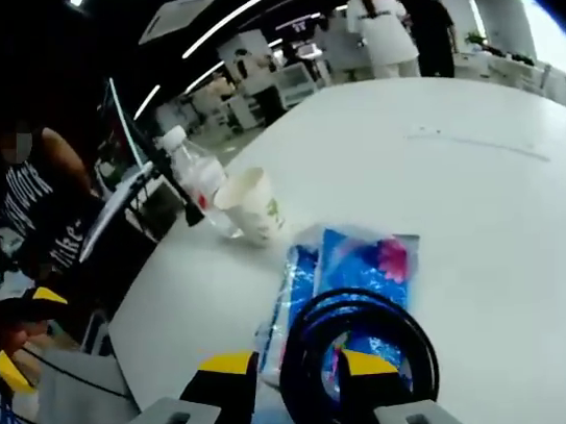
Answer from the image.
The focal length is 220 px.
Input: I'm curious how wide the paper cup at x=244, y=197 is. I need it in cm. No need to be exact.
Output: 6 cm
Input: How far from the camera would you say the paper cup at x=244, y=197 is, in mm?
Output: 218 mm
